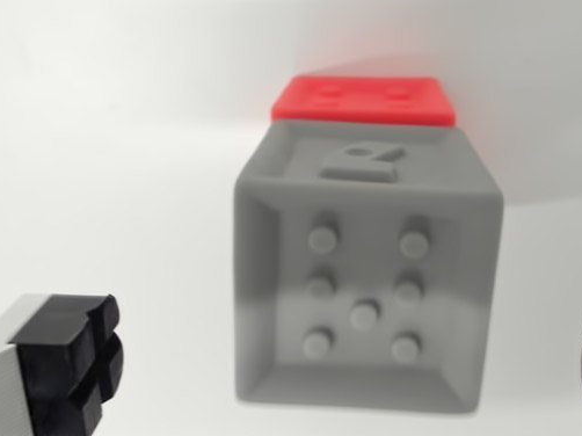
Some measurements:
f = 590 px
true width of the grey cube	6 cm
